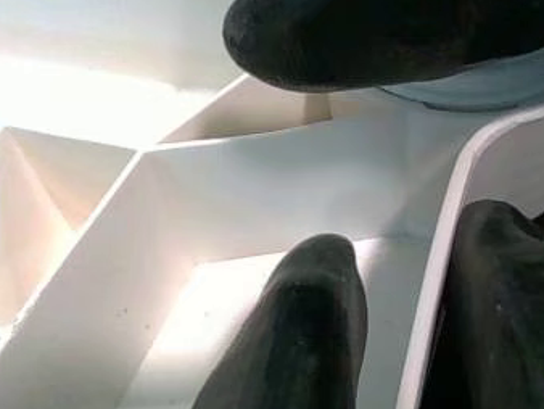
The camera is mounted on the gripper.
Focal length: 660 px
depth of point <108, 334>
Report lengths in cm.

~12.3 centimetres.

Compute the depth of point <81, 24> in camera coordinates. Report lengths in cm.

~17.6 centimetres.

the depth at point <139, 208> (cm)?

~12.7 centimetres.

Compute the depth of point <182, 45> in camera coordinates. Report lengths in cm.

~16.7 centimetres.

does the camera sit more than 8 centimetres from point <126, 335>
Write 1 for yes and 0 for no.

1

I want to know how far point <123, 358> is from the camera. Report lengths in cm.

~12.8 centimetres.

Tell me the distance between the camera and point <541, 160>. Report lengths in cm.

~11.2 centimetres.

